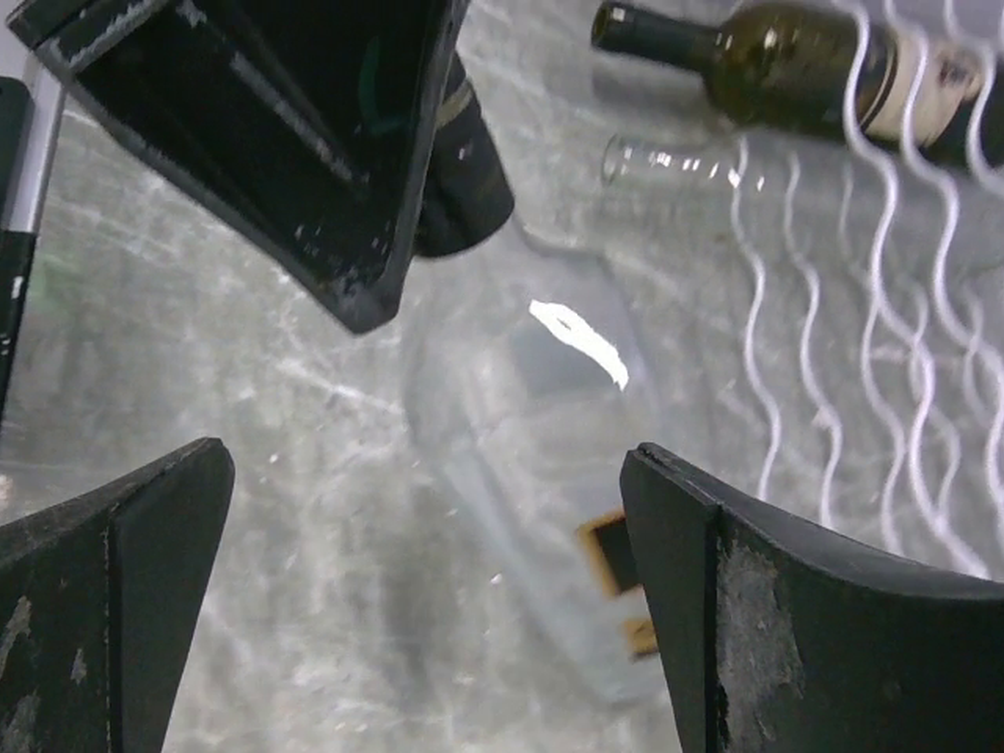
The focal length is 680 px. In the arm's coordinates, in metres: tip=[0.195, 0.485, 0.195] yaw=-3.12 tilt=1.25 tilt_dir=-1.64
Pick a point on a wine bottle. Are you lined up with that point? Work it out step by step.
Wine bottle: pixel (774, 58)
Going straight down, the gripper lands at: (338, 552)
Error right in the image: about 0.233 m
Error up in the image: about 0.288 m
Image right, in the arm's axes = (cos(yaw), sin(yaw)) = (cos(-3.12), sin(-3.12)) = (-1.000, -0.022)
Image up, in the arm's axes = (-sin(yaw), cos(yaw)) = (0.022, -1.000)
Move = error right * image right + error up * image up = 0.233 * (-1.000, -0.022) + 0.288 * (0.022, -1.000) = (-0.227, -0.293) m
New position = tip + move = (0.195, 0.485) + (-0.227, -0.293) = (-0.032, 0.192) m
Distance to move = sqrt((-0.227)^2 + (-0.293)^2) = 0.371 m
Lined up (within 0.02 m)? 0.371 >= 0.02, so no
